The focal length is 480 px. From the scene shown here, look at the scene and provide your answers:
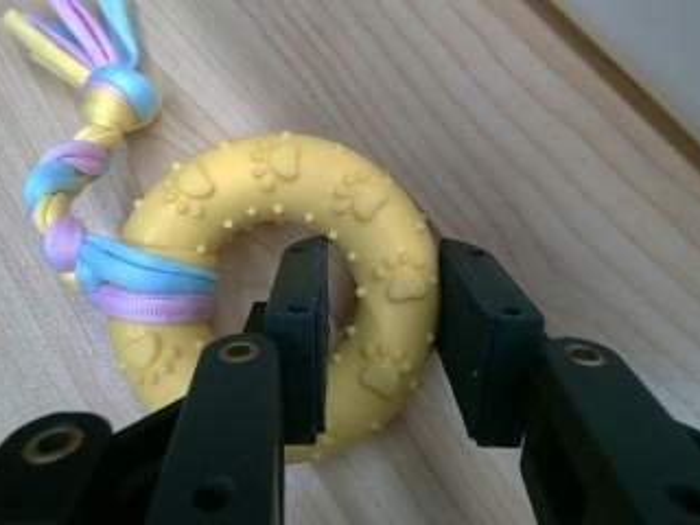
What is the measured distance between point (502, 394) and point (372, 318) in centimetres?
2.7

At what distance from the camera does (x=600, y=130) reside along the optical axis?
12.5 cm

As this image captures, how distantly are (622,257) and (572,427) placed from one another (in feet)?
0.238

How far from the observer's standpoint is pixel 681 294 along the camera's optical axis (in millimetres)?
115

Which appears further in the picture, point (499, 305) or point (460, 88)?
point (460, 88)

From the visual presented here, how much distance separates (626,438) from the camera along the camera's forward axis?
0.055m

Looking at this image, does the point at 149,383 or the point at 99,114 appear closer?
the point at 149,383

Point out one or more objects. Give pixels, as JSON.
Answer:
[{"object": "braided pastel rope", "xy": [90, 165]}]

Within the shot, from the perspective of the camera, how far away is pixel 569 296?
11.6 centimetres

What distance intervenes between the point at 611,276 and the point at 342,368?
7.3 centimetres

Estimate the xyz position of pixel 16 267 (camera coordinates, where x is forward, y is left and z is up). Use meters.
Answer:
(0.120, 0.086, -0.001)

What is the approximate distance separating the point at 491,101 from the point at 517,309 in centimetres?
7.4

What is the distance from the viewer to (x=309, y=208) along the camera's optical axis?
94 millimetres

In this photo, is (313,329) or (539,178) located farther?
(539,178)

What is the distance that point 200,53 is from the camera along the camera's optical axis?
132mm

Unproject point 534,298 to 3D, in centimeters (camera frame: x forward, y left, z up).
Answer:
(11.6, -4.5, -0.9)

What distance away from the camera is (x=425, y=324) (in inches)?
3.59

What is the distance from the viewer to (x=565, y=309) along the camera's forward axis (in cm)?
11.5
